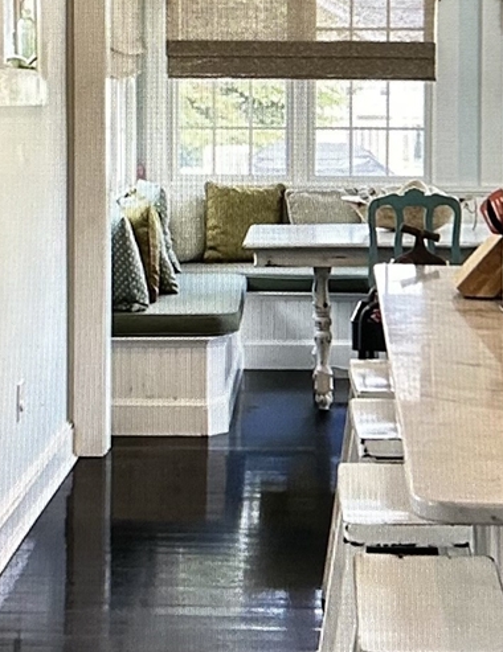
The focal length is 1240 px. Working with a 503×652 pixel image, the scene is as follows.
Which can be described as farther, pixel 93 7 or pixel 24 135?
pixel 93 7

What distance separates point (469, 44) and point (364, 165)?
3.28ft

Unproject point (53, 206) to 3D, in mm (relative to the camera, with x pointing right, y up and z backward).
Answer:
(-678, 408, -4220)

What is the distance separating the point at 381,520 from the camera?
2.14 meters

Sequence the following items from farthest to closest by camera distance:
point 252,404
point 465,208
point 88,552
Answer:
point 465,208 > point 252,404 > point 88,552

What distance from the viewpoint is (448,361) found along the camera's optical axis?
2038mm

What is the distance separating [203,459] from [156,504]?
58cm

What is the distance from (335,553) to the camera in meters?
2.92

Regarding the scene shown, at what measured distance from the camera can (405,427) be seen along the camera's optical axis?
1.58 meters

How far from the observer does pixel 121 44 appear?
15.9 ft

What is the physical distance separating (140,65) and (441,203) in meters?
1.35

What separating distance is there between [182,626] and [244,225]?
11.6 ft

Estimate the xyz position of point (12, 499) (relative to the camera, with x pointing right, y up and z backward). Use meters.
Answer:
(-0.70, -0.51, -3.65)

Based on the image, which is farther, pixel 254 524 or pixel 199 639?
pixel 254 524

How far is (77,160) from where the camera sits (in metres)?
4.46

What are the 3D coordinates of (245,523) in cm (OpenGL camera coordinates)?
(-2, -62, -392)

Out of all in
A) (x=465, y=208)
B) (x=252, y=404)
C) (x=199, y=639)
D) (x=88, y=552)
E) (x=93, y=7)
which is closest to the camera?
(x=199, y=639)

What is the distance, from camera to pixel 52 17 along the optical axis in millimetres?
4136

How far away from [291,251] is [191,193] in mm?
746

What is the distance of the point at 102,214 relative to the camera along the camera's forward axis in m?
4.52

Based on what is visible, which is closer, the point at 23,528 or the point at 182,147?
the point at 23,528

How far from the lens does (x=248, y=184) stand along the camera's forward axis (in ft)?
21.2

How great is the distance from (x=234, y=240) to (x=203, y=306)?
130 cm
